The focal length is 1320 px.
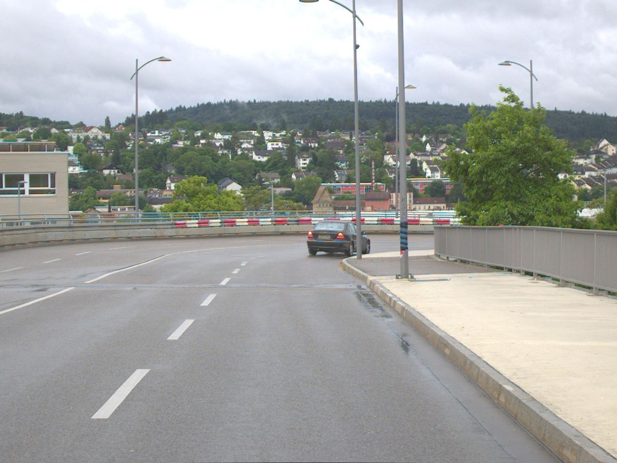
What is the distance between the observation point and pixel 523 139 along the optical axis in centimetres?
3701

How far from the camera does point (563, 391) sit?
9.97 metres

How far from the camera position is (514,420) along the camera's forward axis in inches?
377

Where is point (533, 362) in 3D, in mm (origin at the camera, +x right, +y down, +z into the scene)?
(2021, 1165, 11892)

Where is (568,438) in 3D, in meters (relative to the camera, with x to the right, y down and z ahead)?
(1.63, 1.29, 8.28)

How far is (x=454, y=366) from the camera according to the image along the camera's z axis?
43.3 ft

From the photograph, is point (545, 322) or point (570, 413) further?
point (545, 322)

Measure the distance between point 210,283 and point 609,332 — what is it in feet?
45.8

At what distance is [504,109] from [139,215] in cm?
2662

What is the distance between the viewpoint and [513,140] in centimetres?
3959

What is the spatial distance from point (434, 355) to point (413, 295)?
745 centimetres

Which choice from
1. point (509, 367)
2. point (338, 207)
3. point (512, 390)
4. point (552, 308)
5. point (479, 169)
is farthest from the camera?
point (338, 207)

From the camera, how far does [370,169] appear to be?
43329 mm

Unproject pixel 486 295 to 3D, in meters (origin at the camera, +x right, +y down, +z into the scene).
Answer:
(2.81, 1.01, 20.88)

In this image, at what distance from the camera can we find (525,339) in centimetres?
1384

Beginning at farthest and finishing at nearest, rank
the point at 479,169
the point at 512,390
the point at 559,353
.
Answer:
the point at 479,169
the point at 559,353
the point at 512,390

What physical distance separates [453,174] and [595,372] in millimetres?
28467

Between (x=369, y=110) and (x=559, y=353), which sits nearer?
(x=559, y=353)

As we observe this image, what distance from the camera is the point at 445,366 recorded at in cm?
1303

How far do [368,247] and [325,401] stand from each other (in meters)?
32.7

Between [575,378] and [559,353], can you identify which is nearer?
[575,378]

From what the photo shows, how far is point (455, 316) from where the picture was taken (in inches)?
671

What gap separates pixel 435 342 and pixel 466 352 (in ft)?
8.01
